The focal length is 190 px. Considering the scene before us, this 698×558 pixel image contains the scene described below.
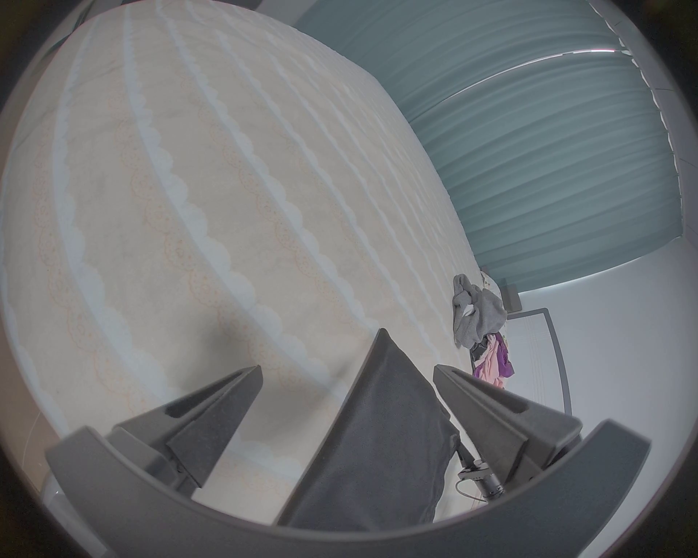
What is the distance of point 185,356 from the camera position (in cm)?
8.2

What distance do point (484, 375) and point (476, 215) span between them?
4.168 ft

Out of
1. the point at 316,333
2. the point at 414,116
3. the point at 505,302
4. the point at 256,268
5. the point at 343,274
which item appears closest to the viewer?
the point at 256,268

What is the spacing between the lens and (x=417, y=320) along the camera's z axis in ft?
0.930

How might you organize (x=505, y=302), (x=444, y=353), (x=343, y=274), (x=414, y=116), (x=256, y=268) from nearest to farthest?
(x=256, y=268) < (x=343, y=274) < (x=444, y=353) < (x=414, y=116) < (x=505, y=302)

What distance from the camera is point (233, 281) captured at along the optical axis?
0.115 m

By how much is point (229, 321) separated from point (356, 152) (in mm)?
313

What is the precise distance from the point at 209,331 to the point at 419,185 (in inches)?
23.92

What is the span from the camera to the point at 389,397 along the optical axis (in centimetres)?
17.6

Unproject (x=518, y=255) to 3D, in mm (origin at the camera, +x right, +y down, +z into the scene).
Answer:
(1429, -202, 1232)

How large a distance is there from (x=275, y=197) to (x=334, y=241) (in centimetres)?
7.3

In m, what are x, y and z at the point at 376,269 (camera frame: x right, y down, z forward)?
(0.036, -0.013, 0.237)

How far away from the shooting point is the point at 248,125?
0.478ft

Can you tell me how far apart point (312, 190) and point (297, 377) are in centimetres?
17.9

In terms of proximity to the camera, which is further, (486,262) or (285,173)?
(486,262)

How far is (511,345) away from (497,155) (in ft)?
4.355

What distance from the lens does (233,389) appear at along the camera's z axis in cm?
6.4

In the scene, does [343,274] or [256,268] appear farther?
[343,274]

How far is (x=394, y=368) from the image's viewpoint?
0.196 metres

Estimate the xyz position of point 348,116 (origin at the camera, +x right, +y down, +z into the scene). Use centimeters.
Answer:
(0.1, -32.8, 30.7)

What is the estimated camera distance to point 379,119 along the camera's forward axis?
0.447 m

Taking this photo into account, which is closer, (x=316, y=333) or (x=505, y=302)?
(x=316, y=333)

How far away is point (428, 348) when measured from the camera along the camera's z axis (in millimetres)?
289
